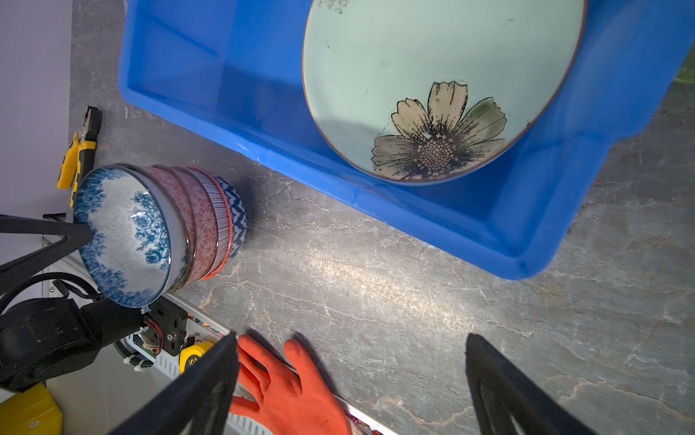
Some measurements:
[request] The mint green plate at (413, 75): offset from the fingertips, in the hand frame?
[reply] Move the gripper 2.1 inches right, 3.5 inches up and 6.3 inches forward.
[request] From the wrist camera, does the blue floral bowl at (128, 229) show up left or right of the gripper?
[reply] Looks like left.
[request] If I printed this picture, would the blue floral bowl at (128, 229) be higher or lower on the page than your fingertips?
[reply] The blue floral bowl at (128, 229) is higher in the picture.
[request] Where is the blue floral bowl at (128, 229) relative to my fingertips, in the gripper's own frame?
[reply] Measured from the fingertips in the gripper's own frame, the blue floral bowl at (128, 229) lies 8.9 inches left, 1.6 inches down and 6.1 inches forward.
